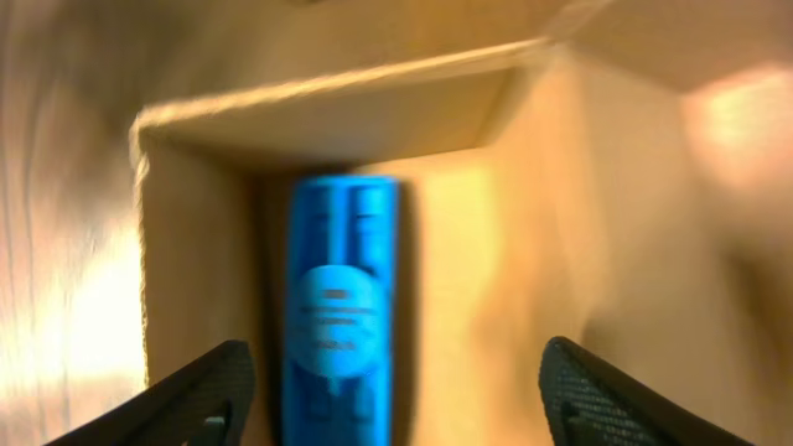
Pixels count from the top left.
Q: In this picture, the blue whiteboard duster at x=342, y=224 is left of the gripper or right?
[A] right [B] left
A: B
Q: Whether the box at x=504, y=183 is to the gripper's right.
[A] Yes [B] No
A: A
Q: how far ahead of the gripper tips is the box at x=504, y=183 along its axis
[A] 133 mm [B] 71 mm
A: A
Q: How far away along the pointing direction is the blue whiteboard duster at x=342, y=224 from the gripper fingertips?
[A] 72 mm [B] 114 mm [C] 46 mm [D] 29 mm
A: B
